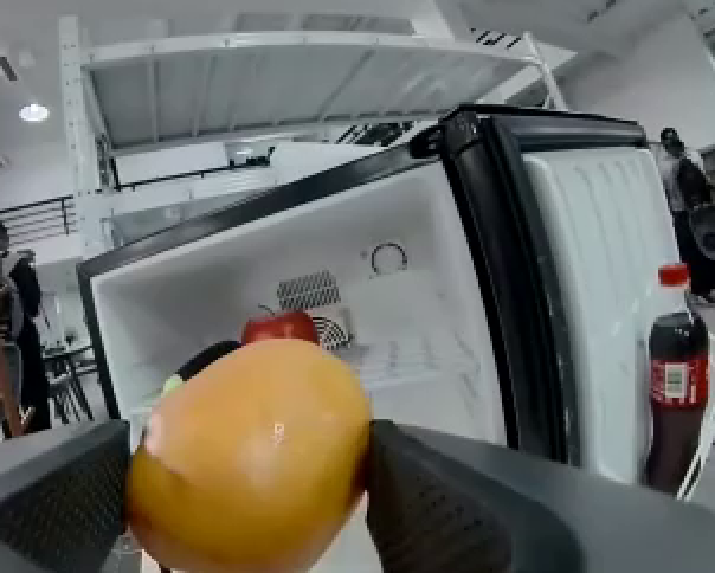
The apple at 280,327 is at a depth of 337 millimeters.
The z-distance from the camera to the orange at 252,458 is 79 millimeters.
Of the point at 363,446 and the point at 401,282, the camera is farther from the point at 401,282.
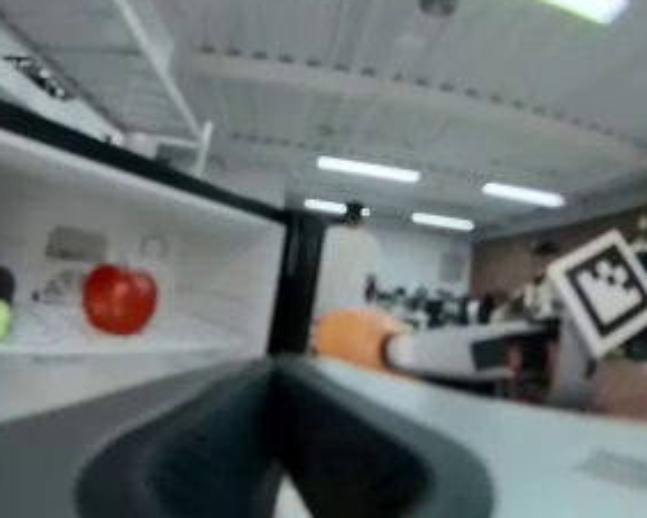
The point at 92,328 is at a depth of 315 millimeters.
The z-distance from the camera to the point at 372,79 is 2739 millimeters.
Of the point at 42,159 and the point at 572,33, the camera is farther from the point at 572,33.
